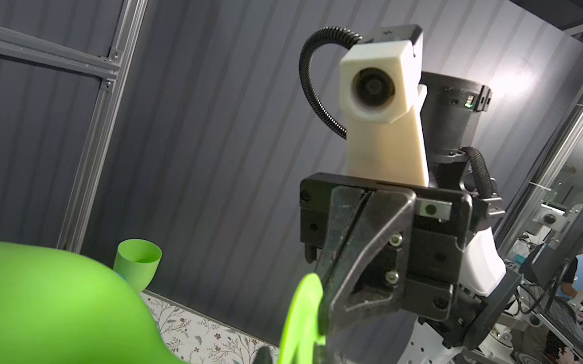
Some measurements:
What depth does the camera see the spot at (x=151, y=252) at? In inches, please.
25.0 inches.
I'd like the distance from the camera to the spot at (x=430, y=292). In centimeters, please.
16.9 centimeters.
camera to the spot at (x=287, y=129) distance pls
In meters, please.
0.725 meters.
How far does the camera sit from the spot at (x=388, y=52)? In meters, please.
0.140 meters.
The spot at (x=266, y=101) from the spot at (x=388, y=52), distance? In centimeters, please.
59.7 centimeters.
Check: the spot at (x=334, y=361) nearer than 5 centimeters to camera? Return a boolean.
False
